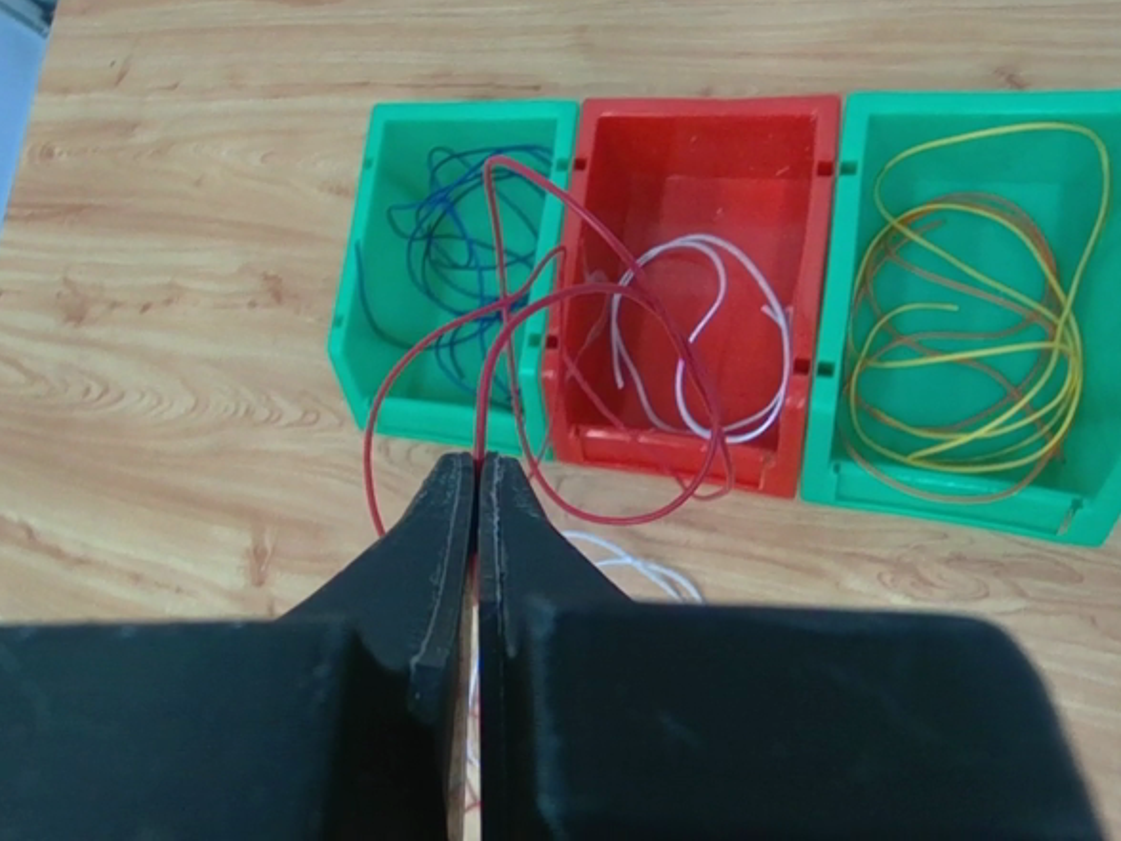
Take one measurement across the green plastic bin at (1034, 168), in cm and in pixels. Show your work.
True size ≈ 18.2 cm
Opposite edges: (974, 526), (1025, 94)
Size in the image = √((1025 - 974)² + (526 - 94)²) = 435 px
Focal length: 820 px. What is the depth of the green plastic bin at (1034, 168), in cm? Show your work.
Distance from the camera = focal length · true size / size in the image = 820 · 18.2 / 435 = 34.3 cm
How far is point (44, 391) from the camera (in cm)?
62.8
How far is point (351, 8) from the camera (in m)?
0.572
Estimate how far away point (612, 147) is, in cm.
42.8
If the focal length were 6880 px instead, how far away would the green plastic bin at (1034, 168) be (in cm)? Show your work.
Distance from the camera = focal length · true size / size in the image = 6880 · 18.2 / 435 = 287.9 cm
